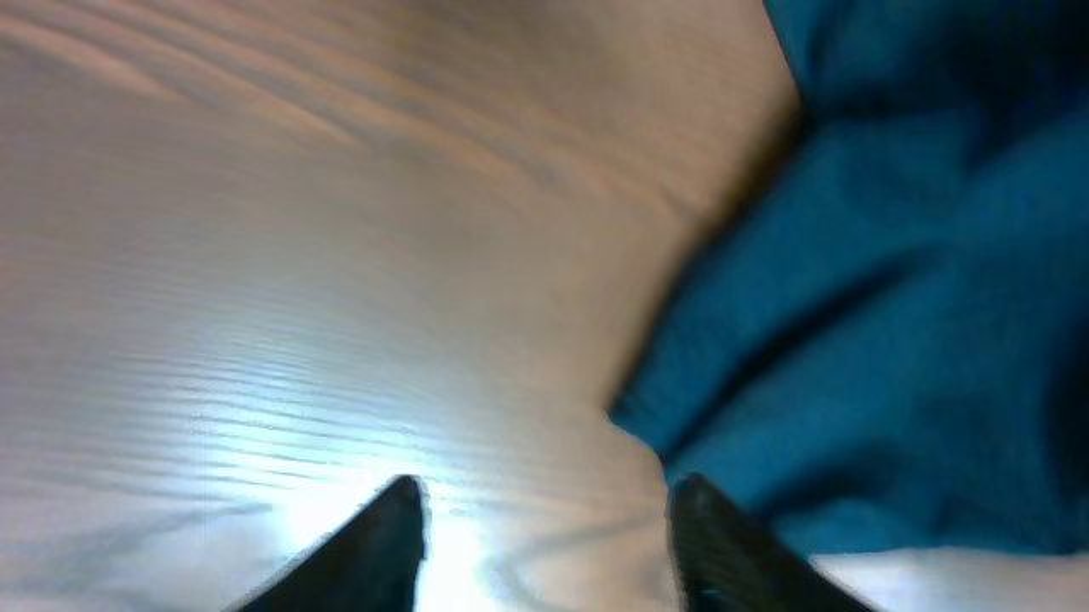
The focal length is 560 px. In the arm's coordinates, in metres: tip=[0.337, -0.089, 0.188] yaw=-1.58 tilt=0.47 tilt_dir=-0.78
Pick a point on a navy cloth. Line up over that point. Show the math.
Navy cloth: at (860, 381)
Going straight down, the gripper lands at: (416, 327)
Gap right in the image ≈ 0.265 m
Gap up in the image ≈ -0.042 m
Image right, in the arm's axes = (cos(yaw), sin(yaw)) = (cos(-1.58), sin(-1.58)) = (-0.009, -1.000)
Image up, in the arm's axes = (-sin(yaw), cos(yaw)) = (1.000, -0.009)
Move = gap right × image right + gap up × image up = 0.265 × (-0.009, -1.000) + (-0.042) × (1.000, -0.009) = (-0.044, -0.265) m
New position = tip + move = (0.337, -0.089) + (-0.044, -0.265) = (0.293, -0.354) m
Length of the move = √((-0.044)² + (-0.265)²) = 0.269 m
Lined up before moving (within 0.02 m)? 0.269 ≥ 0.02, so no
